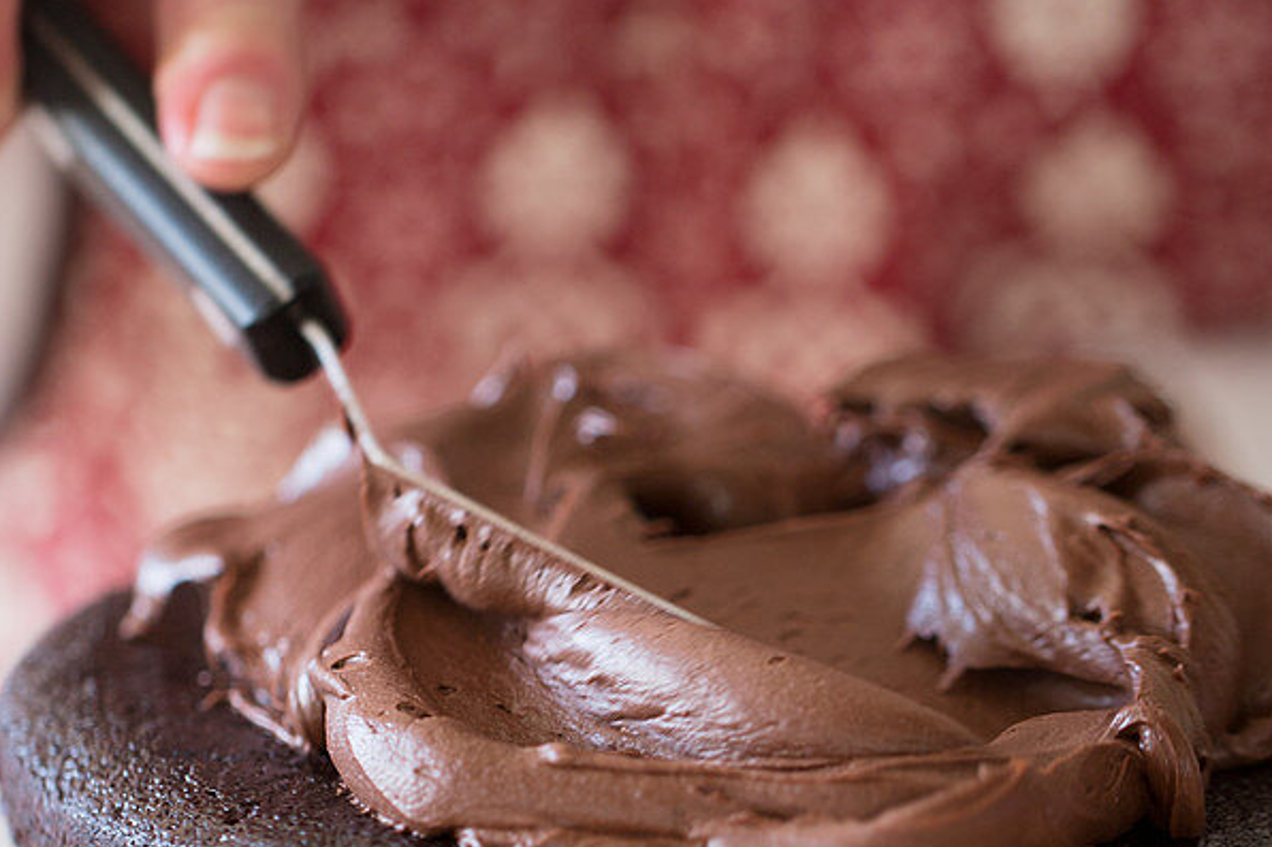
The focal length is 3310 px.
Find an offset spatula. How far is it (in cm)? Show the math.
Location: (218, 240)
Opposite edges: (22, 11), (703, 626)
Apparent size = sqrt((703 - 22)**2 + (626 - 11)**2) = 918 px
Real size ~ 14.0 cm
Distance = focal length * real size / apparent size = 3310 * 14.0 / 918 = 50.5 cm
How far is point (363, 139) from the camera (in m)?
0.66
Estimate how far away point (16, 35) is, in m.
0.52
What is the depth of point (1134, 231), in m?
0.67
